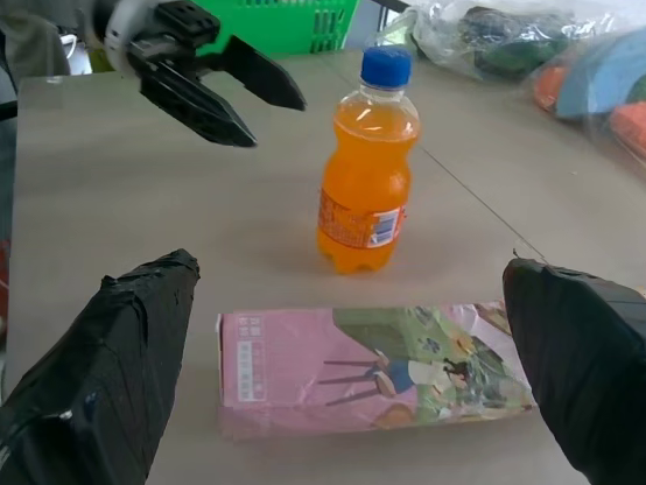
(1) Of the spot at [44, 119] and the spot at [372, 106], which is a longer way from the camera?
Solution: The spot at [44, 119].
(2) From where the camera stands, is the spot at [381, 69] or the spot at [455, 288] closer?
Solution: The spot at [381, 69].
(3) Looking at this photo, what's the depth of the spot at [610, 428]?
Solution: About 69 mm.
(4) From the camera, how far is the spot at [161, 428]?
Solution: About 79 mm.
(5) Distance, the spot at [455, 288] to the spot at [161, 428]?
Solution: About 297 mm.
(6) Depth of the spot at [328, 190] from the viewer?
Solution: About 313 mm.
